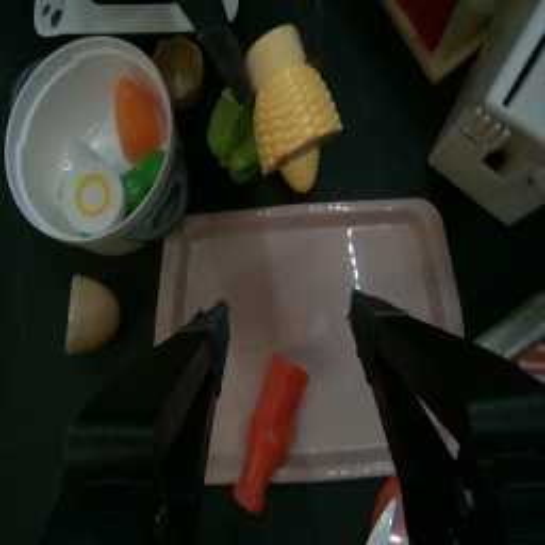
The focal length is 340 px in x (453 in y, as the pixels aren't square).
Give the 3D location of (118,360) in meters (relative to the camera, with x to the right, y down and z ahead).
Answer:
(-0.127, 0.054, 0.274)

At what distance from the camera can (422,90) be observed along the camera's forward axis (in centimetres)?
30.1

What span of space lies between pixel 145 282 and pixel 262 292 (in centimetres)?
10.1

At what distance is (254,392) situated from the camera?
266 millimetres

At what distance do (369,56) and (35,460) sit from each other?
1.281 feet

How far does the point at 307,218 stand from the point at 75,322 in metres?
0.19

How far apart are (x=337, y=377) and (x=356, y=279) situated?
0.203ft

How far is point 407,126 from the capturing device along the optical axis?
0.30 meters

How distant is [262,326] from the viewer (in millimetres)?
276

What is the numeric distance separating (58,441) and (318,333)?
220 mm

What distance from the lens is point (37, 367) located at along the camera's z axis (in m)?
0.28

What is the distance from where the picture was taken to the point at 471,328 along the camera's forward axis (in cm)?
26.2

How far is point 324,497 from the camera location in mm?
251

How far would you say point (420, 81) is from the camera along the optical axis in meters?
0.30

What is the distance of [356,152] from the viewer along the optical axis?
0.29m

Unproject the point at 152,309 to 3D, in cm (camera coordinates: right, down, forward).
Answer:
(-10.1, 2.3, 28.1)

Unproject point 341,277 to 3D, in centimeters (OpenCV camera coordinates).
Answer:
(5.8, 0.3, 27.8)

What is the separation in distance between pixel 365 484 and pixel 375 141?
213 mm
